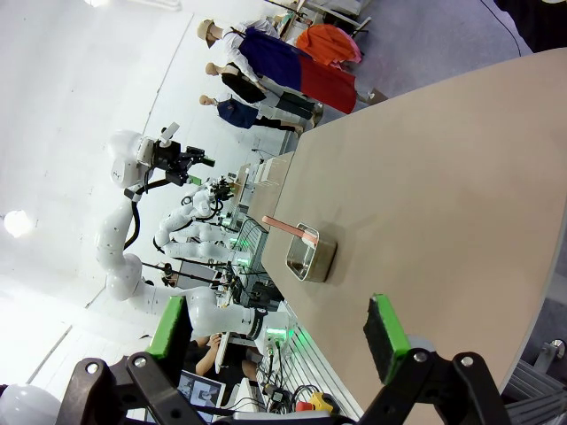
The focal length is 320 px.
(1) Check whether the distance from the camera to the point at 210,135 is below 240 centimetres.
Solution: Nope.
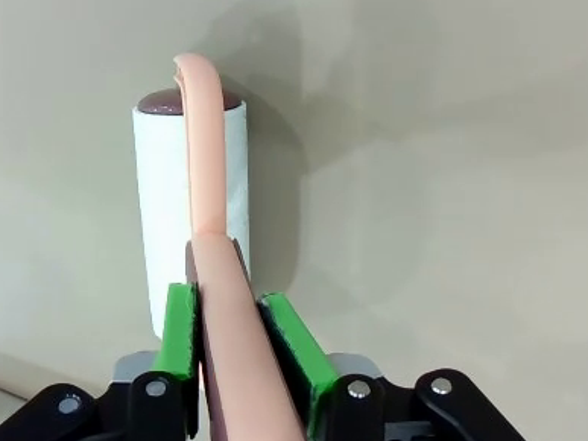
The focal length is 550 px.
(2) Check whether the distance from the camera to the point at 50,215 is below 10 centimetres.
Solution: Nope.
